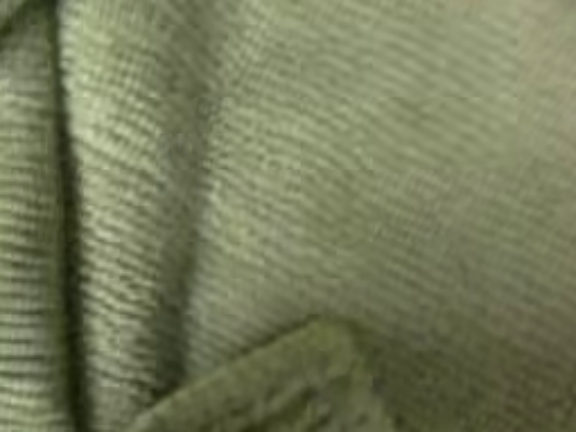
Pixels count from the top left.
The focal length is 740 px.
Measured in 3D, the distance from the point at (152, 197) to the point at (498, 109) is 47 millimetres.
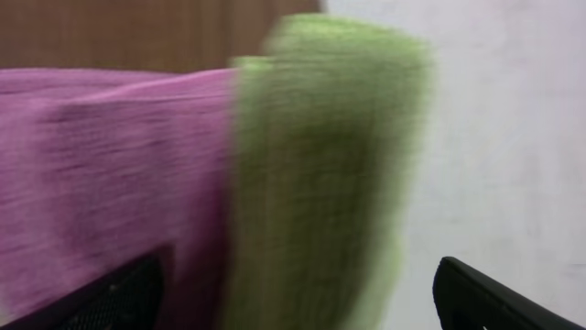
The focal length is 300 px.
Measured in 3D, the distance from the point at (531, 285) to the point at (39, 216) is 319 millimetres.
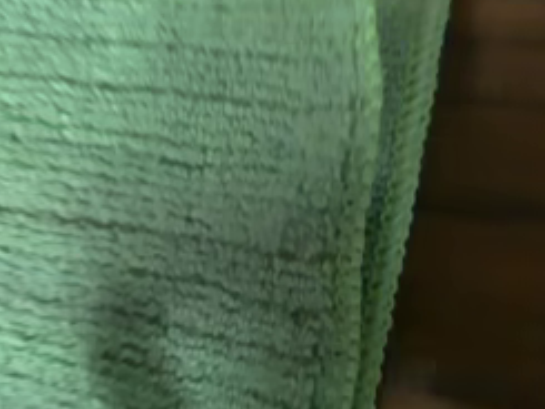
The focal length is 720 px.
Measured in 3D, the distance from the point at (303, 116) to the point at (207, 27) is 23 millimetres.
